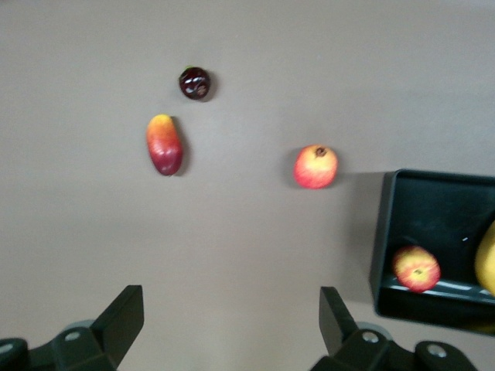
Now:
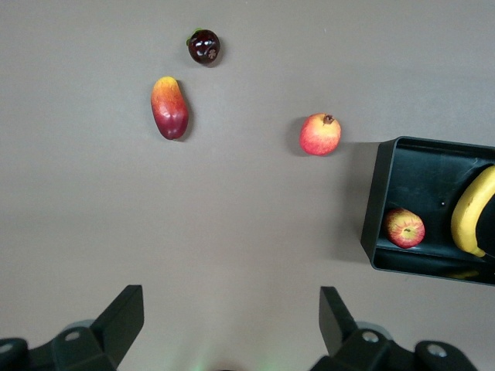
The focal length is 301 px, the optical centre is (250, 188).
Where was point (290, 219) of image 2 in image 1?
[290, 255]
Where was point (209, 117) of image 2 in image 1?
[204, 150]
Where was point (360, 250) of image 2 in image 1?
[368, 290]
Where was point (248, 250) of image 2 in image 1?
[248, 287]
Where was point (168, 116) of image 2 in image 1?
[161, 153]
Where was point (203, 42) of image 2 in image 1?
[192, 79]
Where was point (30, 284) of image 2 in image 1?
[45, 313]
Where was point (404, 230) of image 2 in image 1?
[414, 272]
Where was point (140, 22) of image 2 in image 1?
[137, 63]
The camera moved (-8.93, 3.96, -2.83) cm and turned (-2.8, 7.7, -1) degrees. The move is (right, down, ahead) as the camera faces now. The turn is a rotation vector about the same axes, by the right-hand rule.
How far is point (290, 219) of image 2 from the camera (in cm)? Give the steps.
In image 1: (290, 255)
Lens distortion: small
With the camera's turn undone = (290, 255) rotated by (2.8, -7.7, 1) degrees = (248, 240)
Shift in x = 248 - 290 = -42 px
Pixels from centre = 248 - 250 = -2 px
Depth = (focal length * move right - pixels from centre * move ahead) / shift = (301 * (-8.93) - (-2) * (-2.83)) / (-42) = (-2687.93 - 5.66) / (-42) = -2693.59 / (-42) = 64.1 cm
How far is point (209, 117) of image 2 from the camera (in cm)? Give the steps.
In image 1: (204, 150)
Lens distortion: small
With the camera's turn undone = (204, 150) rotated by (2.8, -7.7, 1) degrees = (162, 132)
Shift in x = 162 - 209 = -47 px
Pixels from centre = 162 - 250 = -88 px
Depth = (focal length * move right - pixels from centre * move ahead) / shift = (301 * (-8.93) - (-88) * (-2.83)) / (-47) = (-2687.93 - 249.04) / (-47) = -2936.97 / (-47) = 62.5 cm
